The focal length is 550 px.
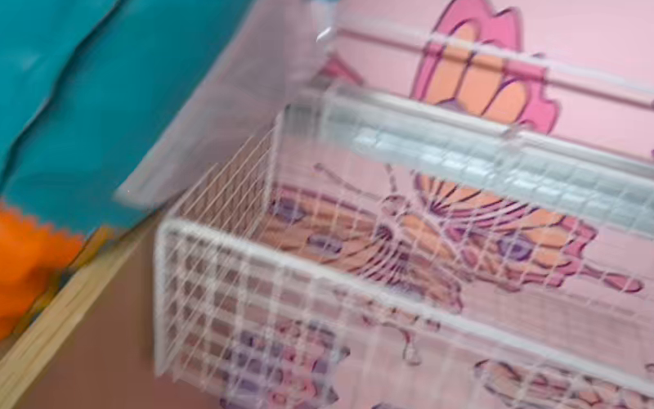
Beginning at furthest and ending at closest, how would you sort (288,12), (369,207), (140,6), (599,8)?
(369,207) > (599,8) > (288,12) > (140,6)

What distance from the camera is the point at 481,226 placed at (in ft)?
1.26

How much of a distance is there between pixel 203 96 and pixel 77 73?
1.29 inches

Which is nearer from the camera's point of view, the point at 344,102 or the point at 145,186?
the point at 145,186

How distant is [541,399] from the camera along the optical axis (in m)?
0.44

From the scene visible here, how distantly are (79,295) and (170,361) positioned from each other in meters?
0.09

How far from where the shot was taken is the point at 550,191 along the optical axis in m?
0.31

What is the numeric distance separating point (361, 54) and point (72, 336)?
249mm

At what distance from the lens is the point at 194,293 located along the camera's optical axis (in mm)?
230

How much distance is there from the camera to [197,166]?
174 millimetres

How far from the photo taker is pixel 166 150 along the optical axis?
0.512 feet

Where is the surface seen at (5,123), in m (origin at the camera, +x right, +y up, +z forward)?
(-0.084, 0.020, 0.135)

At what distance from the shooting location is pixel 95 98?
13.4 cm

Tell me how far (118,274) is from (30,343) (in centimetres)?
3.7

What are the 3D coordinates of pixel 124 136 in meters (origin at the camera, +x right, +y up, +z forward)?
(-0.055, 0.017, 0.144)

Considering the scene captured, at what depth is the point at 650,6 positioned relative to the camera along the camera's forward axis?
12.16 inches

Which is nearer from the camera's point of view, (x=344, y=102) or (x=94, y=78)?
(x=94, y=78)
